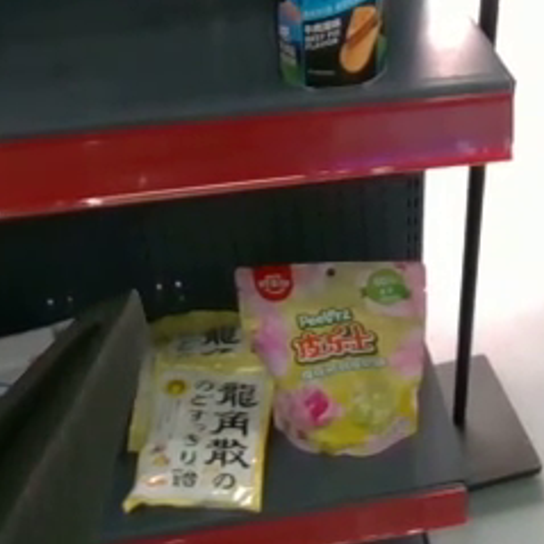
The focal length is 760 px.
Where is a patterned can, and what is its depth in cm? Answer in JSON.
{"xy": [335, 1], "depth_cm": 39.7}
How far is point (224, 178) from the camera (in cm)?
42.3
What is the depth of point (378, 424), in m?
0.748
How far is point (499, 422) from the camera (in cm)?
144.5
